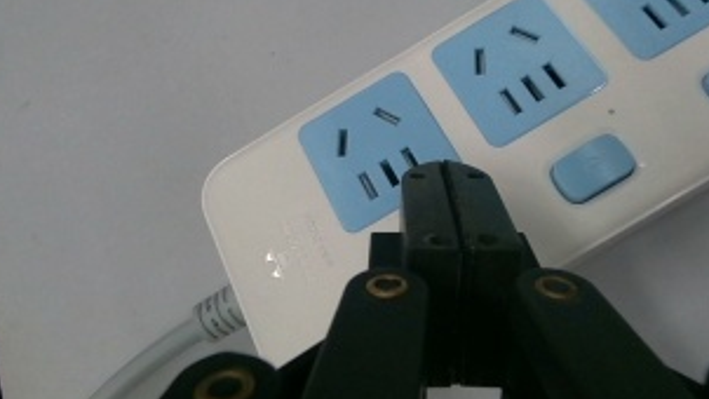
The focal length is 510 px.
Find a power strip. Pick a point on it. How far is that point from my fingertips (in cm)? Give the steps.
Where the fingertips would meet: pixel (429, 193), depth ≈ 11.2 cm
Power strip: pixel (670, 48), depth ≈ 12.5 cm
Ahead = object depth - fingertip depth = 12.5 - 11.2 = 1.3 cm
Right of the fingertips ≈ 6.0 cm
Down from the fingertips ≈ -3.5 cm
Distance = √(ahead² + right² + down²) = √(1.3² + 6.0² + (-3.5)²) = 7.1 cm
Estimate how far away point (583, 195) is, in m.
0.118
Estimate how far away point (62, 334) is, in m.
0.170
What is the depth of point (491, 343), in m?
0.076
